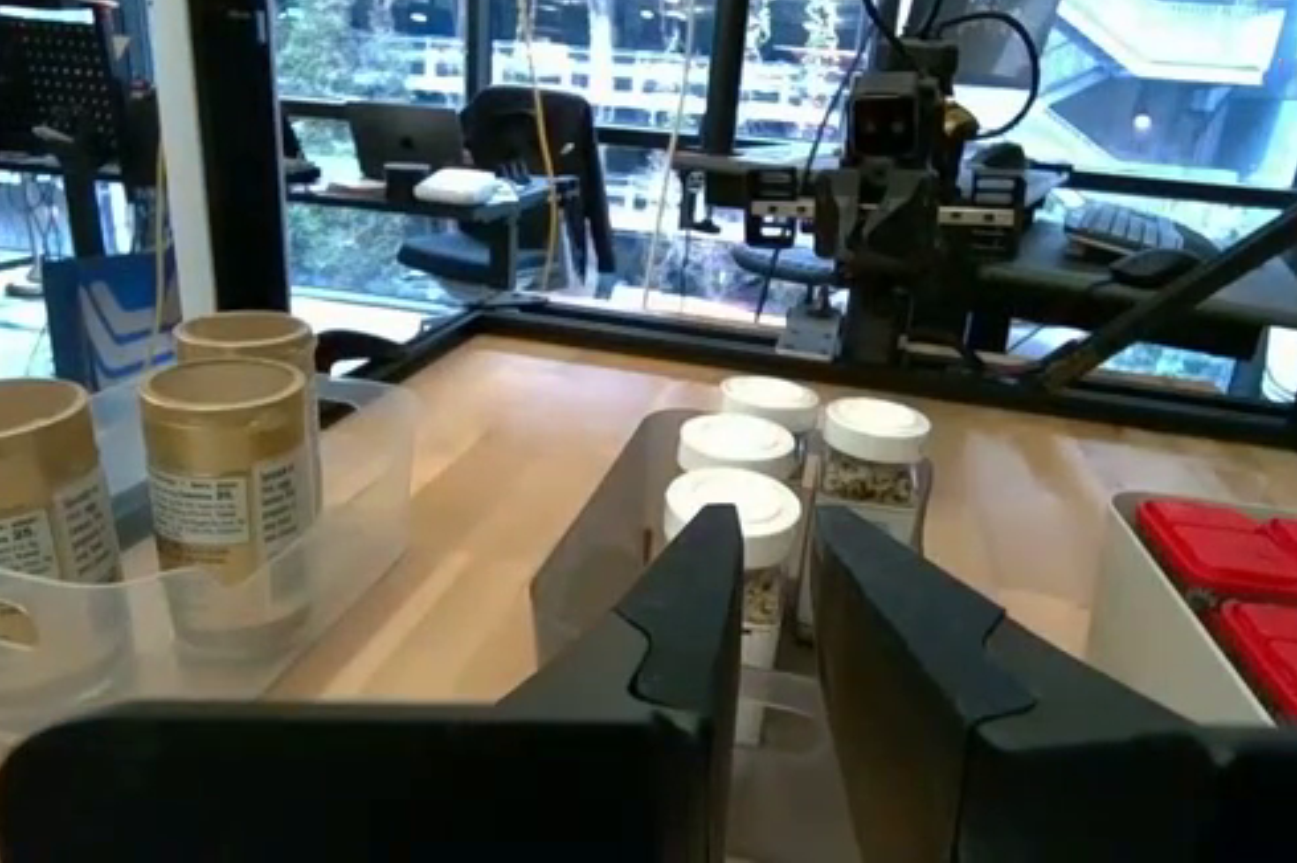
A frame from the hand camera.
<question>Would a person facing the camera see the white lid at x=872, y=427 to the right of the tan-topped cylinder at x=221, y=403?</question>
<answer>no</answer>
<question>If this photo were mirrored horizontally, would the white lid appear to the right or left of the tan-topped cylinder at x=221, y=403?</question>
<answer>left</answer>
